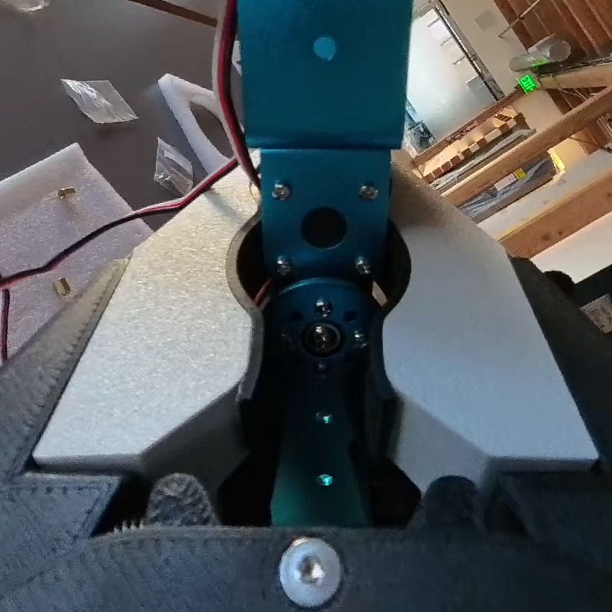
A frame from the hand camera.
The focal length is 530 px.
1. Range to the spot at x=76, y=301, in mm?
~89 mm
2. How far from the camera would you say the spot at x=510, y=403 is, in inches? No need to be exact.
~3 in
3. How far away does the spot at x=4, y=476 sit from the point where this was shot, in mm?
~69 mm
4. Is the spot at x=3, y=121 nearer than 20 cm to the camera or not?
nope
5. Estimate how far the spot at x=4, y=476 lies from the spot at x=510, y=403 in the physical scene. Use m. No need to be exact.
~0.06 m
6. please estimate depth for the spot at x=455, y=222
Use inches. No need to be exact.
~4 in
